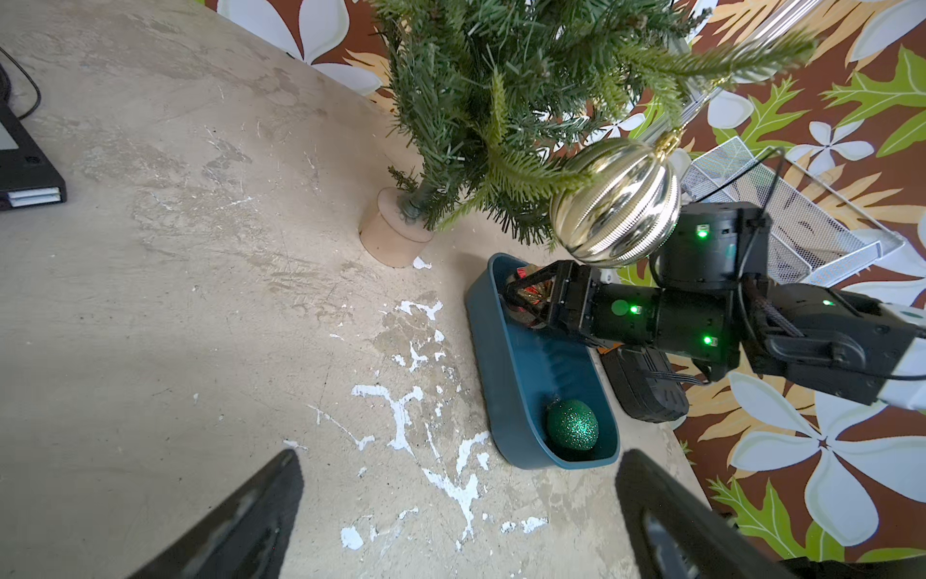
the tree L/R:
right
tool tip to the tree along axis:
0.134 meters
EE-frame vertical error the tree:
0.104 meters up
